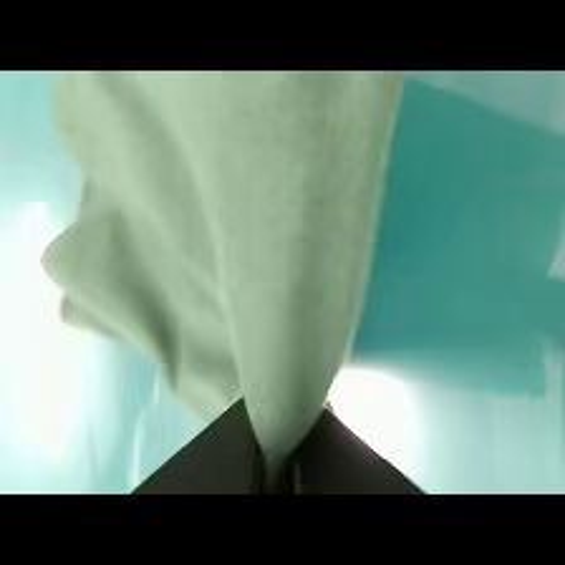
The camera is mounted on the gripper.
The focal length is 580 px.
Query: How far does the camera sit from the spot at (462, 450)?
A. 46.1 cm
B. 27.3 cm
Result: B
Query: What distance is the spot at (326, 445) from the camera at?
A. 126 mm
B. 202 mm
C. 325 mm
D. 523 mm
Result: A
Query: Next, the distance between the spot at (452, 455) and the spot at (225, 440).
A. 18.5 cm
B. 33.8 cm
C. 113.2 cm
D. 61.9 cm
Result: A
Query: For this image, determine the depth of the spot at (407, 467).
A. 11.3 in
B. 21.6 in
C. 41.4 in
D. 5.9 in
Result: A
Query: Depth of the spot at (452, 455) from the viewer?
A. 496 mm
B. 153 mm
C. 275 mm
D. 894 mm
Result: C
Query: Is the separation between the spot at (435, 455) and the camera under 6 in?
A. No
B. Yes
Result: A
